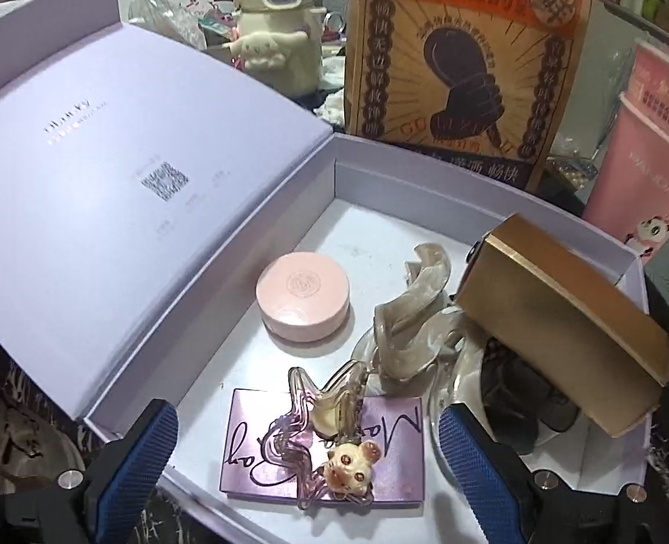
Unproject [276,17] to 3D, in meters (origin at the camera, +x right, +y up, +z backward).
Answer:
(-0.053, 0.265, -0.303)

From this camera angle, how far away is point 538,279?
0.12 m

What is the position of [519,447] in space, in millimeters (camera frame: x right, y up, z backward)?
(88, -79, -138)

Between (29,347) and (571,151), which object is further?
(571,151)

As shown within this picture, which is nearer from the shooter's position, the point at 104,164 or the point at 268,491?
the point at 268,491

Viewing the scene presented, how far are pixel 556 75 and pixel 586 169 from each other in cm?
151.0

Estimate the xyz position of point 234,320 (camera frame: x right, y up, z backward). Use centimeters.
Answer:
(-5.6, -2.7, -19.5)

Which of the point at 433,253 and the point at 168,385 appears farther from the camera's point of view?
the point at 433,253

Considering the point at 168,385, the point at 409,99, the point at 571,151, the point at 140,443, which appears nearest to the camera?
the point at 140,443

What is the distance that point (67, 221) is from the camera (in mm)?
136

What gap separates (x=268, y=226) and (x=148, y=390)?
10.6cm

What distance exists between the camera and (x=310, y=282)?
19.3 cm

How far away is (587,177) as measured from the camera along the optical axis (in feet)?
4.08

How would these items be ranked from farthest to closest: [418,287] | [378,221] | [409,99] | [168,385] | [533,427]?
[378,221] > [409,99] > [418,287] > [168,385] > [533,427]

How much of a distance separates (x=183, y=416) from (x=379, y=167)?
0.634 feet

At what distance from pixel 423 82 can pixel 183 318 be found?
0.20 meters

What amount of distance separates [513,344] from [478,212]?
0.365 feet

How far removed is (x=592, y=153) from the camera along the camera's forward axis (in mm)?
1285

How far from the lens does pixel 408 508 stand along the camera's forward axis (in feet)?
0.45

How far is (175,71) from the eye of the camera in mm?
203

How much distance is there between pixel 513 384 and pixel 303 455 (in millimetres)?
91

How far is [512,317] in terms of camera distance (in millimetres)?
133

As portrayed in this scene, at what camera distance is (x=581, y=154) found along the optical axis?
4.366 feet
